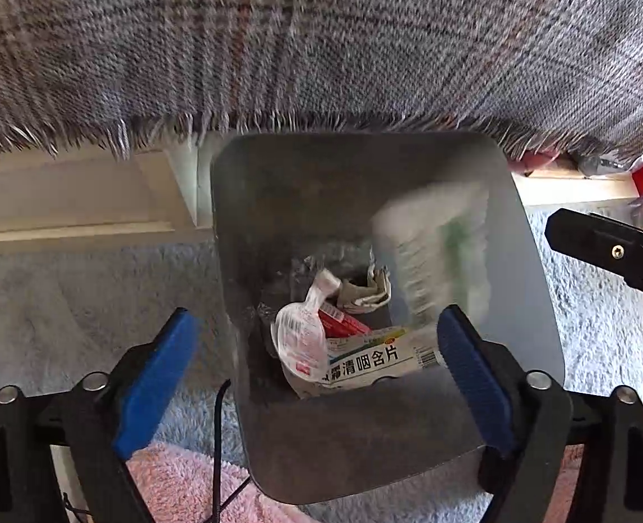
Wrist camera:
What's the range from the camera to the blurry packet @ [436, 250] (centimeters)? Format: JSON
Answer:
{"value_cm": 18.3}
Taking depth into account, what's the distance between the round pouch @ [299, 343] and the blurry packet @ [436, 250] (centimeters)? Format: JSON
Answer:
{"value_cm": 9.1}
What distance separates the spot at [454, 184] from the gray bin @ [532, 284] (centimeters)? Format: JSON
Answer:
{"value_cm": 8.2}
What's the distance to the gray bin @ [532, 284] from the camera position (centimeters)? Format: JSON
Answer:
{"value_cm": 18.9}
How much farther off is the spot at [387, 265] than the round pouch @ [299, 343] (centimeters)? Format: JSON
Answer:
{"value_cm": 3.0}
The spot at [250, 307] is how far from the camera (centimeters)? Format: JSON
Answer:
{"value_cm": 15.6}
